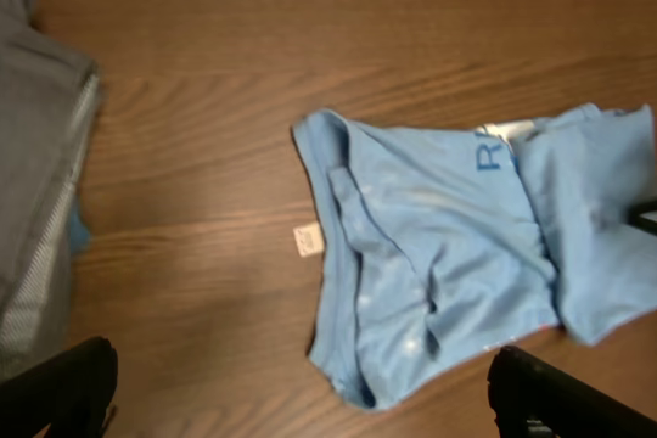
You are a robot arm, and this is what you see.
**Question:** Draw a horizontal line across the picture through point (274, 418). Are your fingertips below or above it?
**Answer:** above

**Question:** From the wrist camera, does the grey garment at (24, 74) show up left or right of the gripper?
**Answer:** left

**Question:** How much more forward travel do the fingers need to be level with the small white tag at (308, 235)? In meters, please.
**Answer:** 0.246m

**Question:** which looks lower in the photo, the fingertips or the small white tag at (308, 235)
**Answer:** the fingertips

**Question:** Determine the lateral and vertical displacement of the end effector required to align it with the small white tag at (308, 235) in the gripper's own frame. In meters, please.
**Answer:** right by 0.003m; down by 0.099m

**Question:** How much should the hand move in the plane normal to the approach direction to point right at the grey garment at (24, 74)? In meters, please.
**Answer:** left by 0.170m; up by 0.047m

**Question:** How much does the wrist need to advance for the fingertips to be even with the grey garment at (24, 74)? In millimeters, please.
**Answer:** 181mm

